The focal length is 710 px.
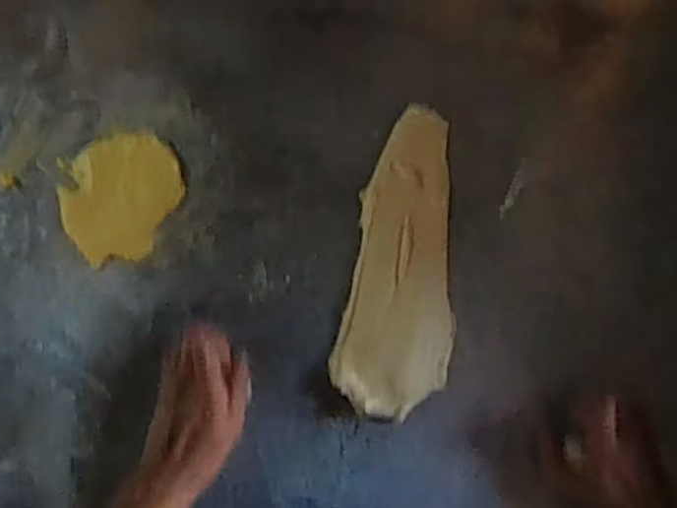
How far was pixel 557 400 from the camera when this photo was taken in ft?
2.046

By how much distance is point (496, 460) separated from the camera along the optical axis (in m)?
0.616

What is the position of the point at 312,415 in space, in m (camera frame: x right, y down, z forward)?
(-0.023, 0.141, 0.618)

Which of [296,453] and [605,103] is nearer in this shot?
[296,453]

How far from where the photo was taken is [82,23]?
65.8 cm

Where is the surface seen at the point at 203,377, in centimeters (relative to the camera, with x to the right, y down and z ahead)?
(-10.4, 9.5, 54.2)

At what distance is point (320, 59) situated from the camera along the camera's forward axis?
2.186 feet

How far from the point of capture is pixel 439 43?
0.696 m

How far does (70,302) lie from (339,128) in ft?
0.951

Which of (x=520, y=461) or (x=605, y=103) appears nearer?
(x=520, y=461)

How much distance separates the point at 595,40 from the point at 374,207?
274 millimetres

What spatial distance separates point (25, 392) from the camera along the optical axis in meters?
0.612

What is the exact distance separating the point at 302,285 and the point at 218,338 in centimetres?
9.7

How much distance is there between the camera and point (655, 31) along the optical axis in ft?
2.245

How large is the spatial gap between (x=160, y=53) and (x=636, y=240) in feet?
1.557

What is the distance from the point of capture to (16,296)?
0.627 meters

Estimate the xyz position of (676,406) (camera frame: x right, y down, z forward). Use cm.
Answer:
(29.5, 13.3, 63.3)

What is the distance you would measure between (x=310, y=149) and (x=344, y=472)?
288mm

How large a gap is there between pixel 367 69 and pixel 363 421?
0.325m

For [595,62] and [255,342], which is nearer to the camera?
[255,342]

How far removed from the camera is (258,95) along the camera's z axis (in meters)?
0.652
